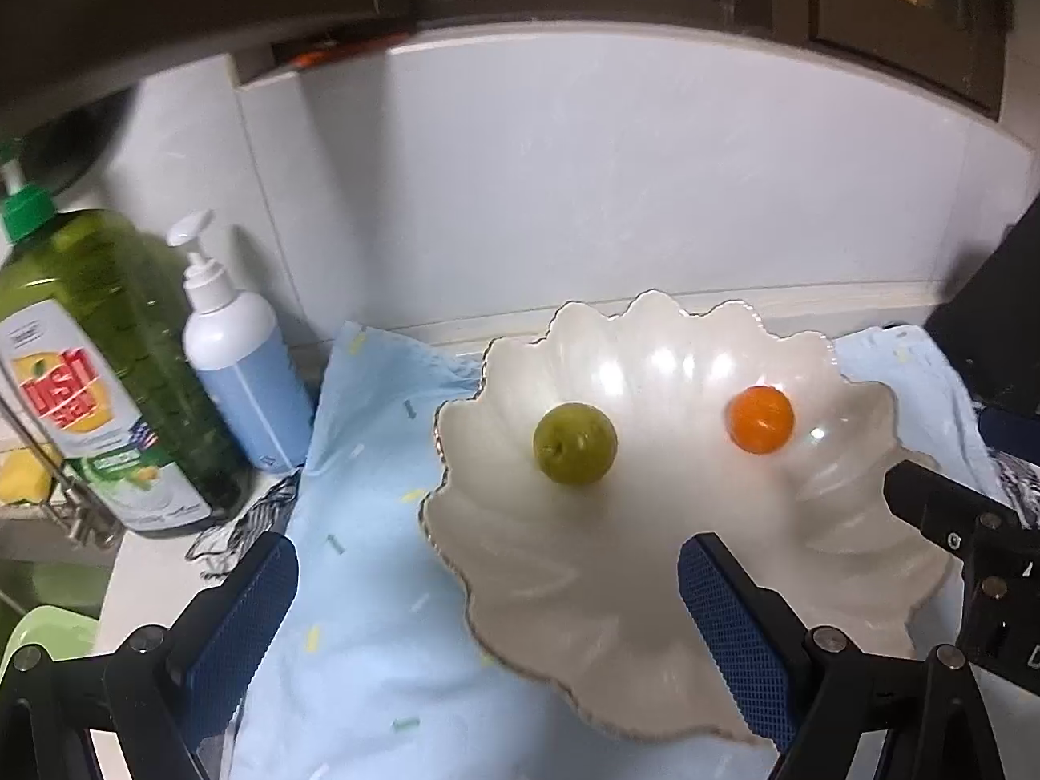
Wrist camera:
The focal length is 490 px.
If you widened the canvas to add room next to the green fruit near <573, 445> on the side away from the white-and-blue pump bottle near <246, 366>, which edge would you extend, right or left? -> Right
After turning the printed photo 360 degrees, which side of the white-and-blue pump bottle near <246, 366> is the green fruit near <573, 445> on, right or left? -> Right
